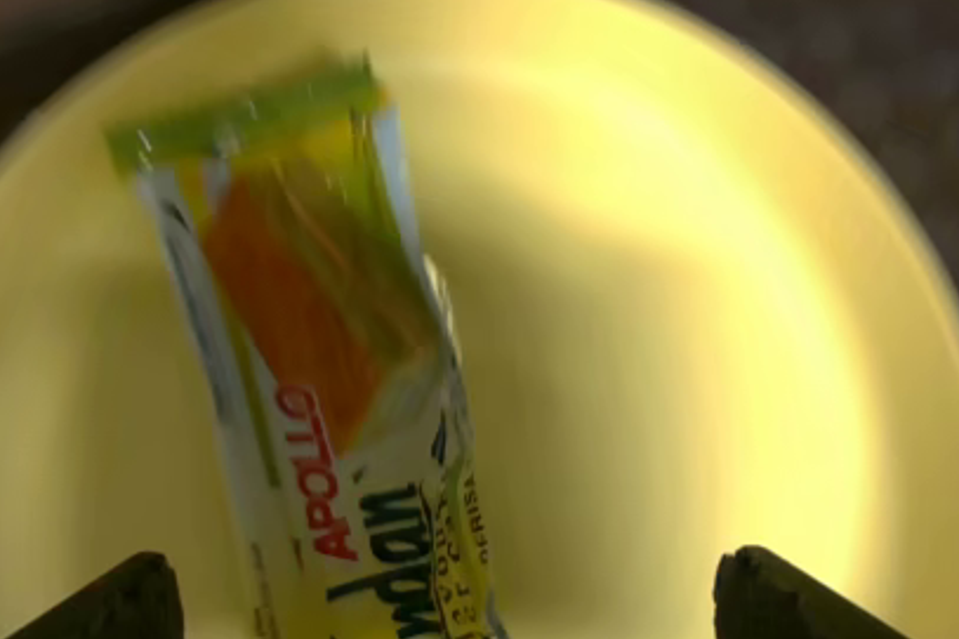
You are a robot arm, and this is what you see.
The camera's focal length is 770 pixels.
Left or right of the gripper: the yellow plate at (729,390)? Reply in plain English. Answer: I'd say right.
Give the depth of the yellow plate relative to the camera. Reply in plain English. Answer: About 15.0 cm from the camera.
